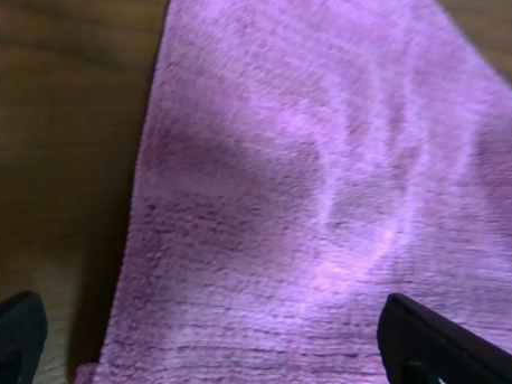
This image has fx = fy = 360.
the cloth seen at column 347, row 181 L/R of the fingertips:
right
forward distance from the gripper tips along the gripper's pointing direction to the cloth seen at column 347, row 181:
11 cm
